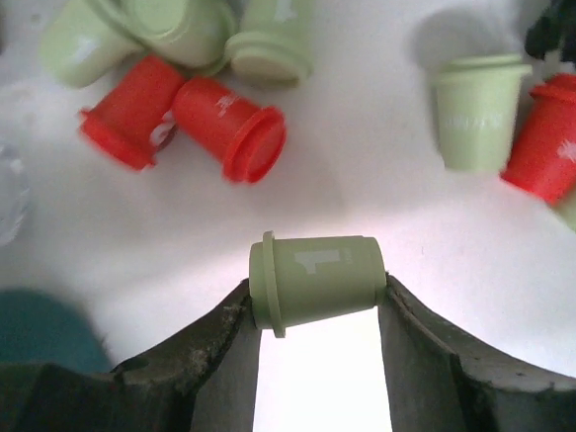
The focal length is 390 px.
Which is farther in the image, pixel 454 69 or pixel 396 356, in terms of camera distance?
pixel 454 69

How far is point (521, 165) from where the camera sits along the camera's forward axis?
14.5cm

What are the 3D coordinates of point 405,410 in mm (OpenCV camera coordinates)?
(30, 49, 95)

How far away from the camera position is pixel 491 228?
0.550 ft

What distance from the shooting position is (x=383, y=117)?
0.547ft

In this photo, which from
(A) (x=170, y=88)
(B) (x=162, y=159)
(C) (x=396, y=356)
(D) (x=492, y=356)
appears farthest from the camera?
(B) (x=162, y=159)

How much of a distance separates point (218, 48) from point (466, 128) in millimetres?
101

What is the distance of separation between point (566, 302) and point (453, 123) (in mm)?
100

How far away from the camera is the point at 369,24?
0.16 metres

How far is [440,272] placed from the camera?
6.83 inches

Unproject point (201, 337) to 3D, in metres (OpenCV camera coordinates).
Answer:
(-0.020, 0.028, 0.089)

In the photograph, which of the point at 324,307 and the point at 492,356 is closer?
the point at 492,356

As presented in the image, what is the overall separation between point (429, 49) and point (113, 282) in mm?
183

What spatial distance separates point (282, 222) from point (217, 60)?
7.5 centimetres

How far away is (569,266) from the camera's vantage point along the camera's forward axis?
6.51 inches

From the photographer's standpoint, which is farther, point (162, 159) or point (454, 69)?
point (162, 159)

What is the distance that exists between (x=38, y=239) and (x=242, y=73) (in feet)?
0.45

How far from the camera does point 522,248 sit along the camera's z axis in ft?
0.55

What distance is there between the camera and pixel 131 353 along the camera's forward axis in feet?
0.66

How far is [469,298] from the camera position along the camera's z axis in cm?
17.3

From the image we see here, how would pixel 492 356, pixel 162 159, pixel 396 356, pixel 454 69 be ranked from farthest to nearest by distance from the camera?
pixel 162 159 > pixel 454 69 > pixel 396 356 > pixel 492 356

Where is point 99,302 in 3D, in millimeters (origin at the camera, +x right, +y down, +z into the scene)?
(-97, 44, 200)

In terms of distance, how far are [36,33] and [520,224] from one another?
0.771 feet
